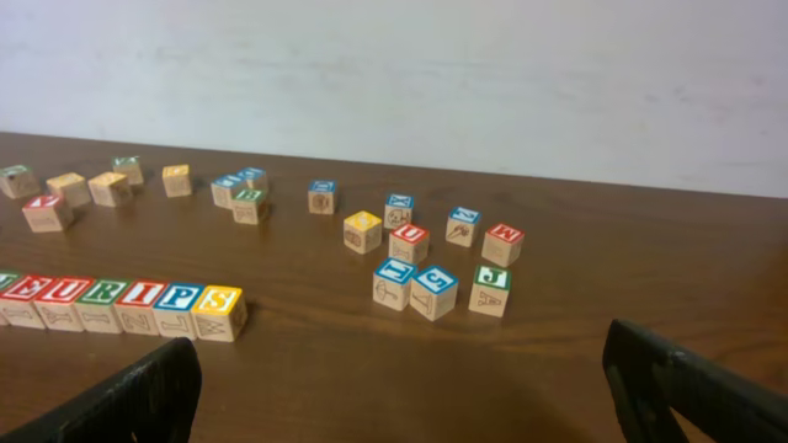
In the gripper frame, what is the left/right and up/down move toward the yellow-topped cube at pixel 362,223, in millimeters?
It's 31 mm to the left and 104 mm down in the gripper's frame.

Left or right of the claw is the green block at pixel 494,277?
Right.

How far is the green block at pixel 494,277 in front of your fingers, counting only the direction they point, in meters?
I'd say 0.225 m.

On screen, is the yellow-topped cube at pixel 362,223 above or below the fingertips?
The yellow-topped cube at pixel 362,223 appears above the fingertips in the picture.

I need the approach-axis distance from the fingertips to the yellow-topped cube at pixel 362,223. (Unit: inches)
About 12.0 in along the axis.

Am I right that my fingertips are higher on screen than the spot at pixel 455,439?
Yes.

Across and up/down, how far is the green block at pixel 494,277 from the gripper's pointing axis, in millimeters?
To line the gripper up with the green block at pixel 494,277 in its own frame, it should move 89 mm to the right and 119 mm down.

